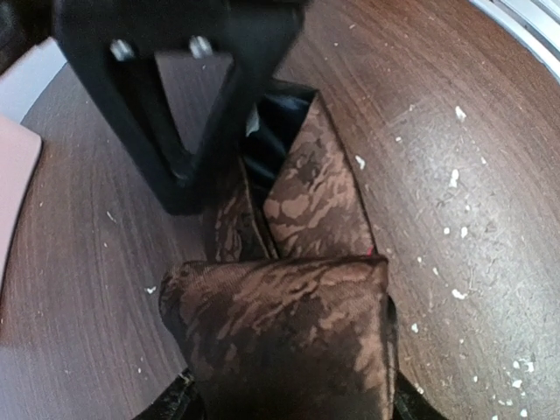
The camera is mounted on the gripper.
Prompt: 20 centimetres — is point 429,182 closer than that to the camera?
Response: Yep

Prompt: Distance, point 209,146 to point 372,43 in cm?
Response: 11.4 centimetres

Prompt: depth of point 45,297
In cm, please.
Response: 19.0 centimetres

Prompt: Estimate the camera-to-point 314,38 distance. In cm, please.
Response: 15.1 centimetres

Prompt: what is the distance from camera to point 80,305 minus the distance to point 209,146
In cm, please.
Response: 8.2 centimetres

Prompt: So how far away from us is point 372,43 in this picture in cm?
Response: 13.7 centimetres

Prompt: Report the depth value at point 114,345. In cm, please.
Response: 14.9 centimetres

